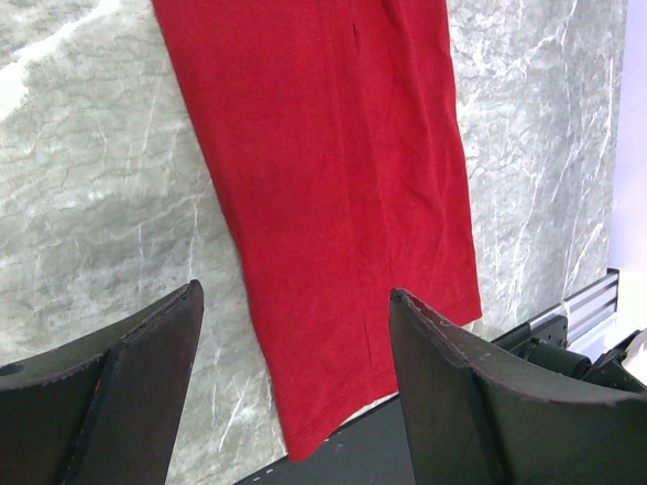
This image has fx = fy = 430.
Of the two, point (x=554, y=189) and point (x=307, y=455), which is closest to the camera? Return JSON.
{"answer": "point (x=307, y=455)"}
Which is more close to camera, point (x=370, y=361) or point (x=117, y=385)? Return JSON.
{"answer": "point (x=117, y=385)"}
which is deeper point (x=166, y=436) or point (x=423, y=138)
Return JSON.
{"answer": "point (x=423, y=138)"}
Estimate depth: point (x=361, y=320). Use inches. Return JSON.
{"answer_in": 13.3}
